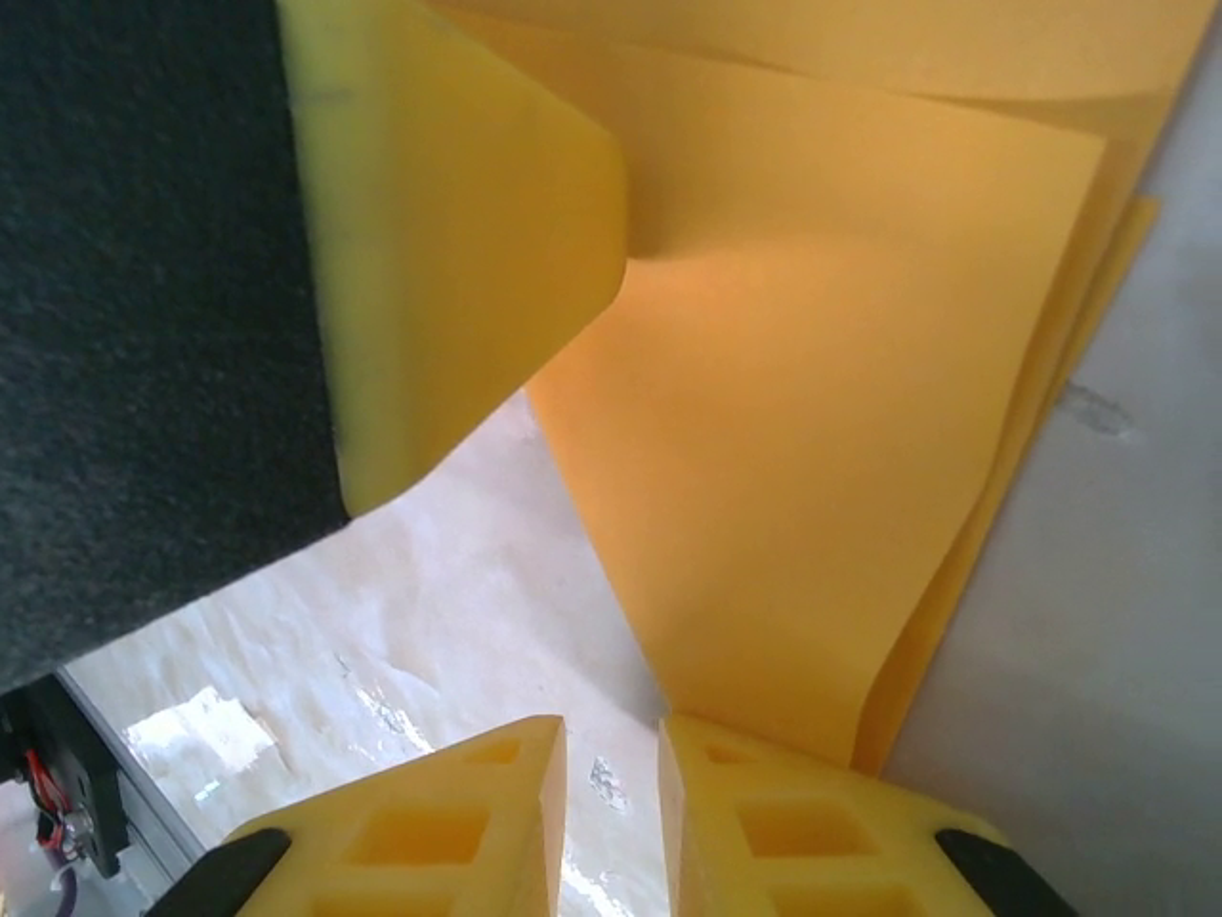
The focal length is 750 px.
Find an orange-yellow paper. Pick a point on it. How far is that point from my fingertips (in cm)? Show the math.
Where the fingertips would meet: pixel (617, 750), depth ≈ 9.3 cm
Orange-yellow paper: pixel (774, 421), depth ≈ 7.7 cm
Forward = object depth - fingertip depth = 7.7 - 9.3 = -1.6 cm
Right of the fingertips ≈ 1.6 cm
Down from the fingertips ≈ -4.0 cm
Straight-line distance = sqrt(forward^2 + right^2 + down^2) = sqrt((-1.6)^2 + 1.6^2 + (-4.0)^2) = 4.6 cm
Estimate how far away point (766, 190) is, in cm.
7.1
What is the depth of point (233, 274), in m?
0.038
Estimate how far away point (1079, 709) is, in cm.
6.6
